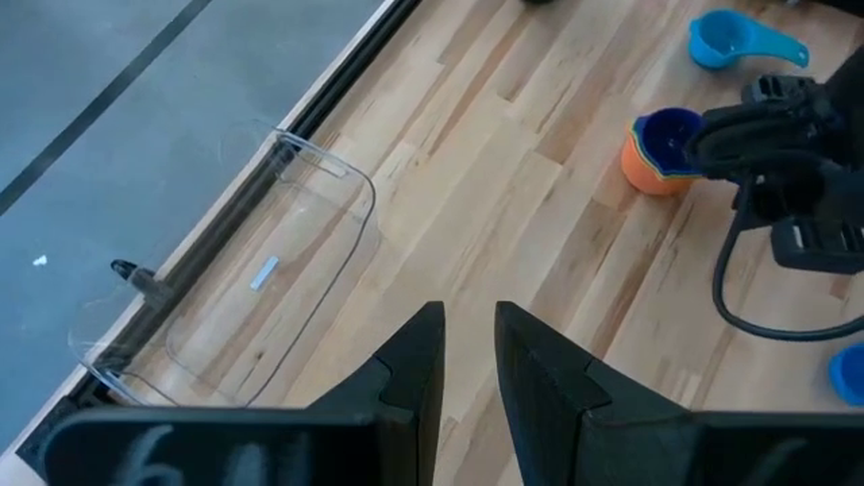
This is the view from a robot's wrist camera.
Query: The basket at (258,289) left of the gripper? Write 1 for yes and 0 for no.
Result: 1
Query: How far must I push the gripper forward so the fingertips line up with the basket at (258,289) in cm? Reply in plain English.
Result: About 32.8 centimetres, forward only.
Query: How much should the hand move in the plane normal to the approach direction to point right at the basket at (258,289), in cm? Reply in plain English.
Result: Move the gripper 20.1 centimetres to the left and 14.8 centimetres down.
